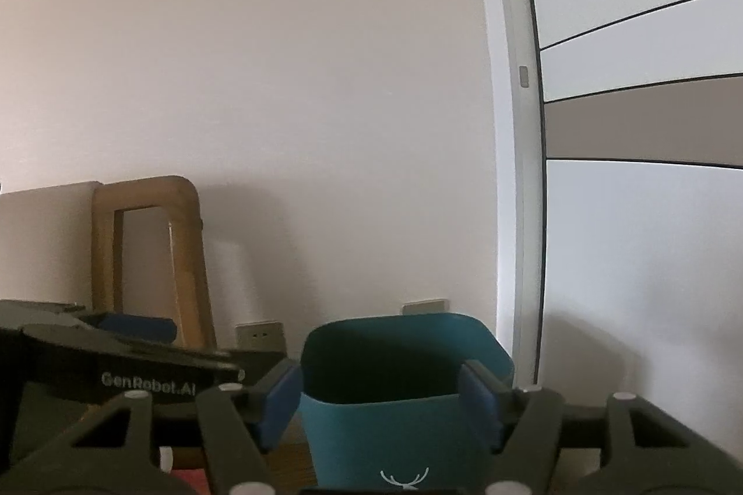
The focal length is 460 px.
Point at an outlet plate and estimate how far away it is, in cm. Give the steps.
Position in the image: (267, 335)
Endpoints: (235, 337), (285, 337)
Apparent size = 285 - 235 = 50 px
Real size: about 7.8 cm
Distance from the camera = focal length * real size / apparent size = 460 * 7.8 / 50 = 71.8 cm
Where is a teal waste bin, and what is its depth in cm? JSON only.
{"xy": [383, 419], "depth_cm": 36.5}
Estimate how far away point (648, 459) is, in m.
0.062
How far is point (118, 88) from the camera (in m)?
0.566
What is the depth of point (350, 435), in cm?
37.1
